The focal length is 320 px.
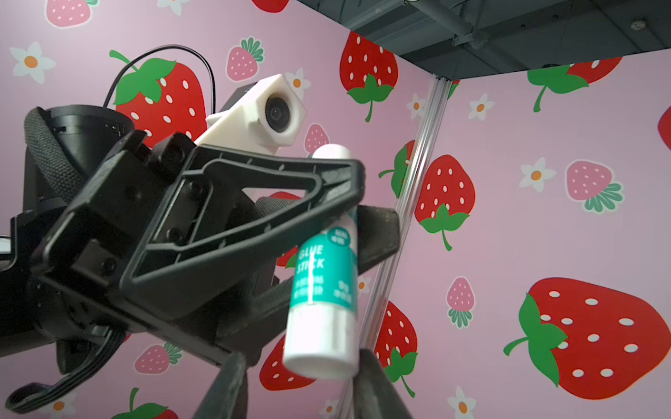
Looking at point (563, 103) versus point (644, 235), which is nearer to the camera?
point (644, 235)

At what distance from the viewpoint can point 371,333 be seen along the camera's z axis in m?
0.882

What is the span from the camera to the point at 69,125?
0.587ft

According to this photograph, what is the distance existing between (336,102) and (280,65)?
0.152 meters

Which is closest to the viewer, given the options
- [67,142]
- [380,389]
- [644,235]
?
[380,389]

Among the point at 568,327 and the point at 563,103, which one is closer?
the point at 568,327

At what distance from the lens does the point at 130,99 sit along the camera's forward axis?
0.527 metres

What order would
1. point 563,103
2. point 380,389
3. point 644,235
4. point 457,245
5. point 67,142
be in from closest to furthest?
point 380,389
point 67,142
point 644,235
point 563,103
point 457,245

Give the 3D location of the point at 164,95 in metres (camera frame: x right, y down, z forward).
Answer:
(-0.322, -0.200, 0.552)

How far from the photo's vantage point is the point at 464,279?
28.06 inches

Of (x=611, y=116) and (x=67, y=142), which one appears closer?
(x=67, y=142)

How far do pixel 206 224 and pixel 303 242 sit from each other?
4.3 centimetres

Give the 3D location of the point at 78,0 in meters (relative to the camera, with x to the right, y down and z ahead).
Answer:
(-0.432, -0.327, 0.466)

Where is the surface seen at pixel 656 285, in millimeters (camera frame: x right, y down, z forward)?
(424, 92, 485)

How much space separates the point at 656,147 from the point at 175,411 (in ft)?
3.161

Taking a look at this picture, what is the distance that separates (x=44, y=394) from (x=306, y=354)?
137mm

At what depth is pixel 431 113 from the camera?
84.4 cm

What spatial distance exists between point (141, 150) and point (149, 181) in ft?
0.048

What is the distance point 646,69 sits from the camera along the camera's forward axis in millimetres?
538

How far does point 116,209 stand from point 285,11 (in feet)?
2.132

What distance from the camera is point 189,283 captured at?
0.100 m

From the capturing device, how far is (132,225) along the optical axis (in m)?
0.114

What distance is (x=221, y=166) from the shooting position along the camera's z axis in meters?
0.127
